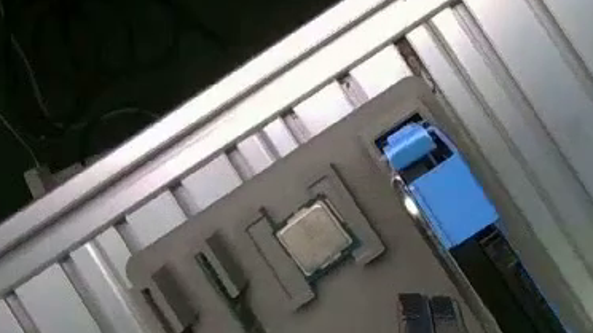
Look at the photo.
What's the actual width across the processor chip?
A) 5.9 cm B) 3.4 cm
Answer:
B) 3.4 cm
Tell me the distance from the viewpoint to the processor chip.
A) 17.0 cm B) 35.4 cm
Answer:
B) 35.4 cm
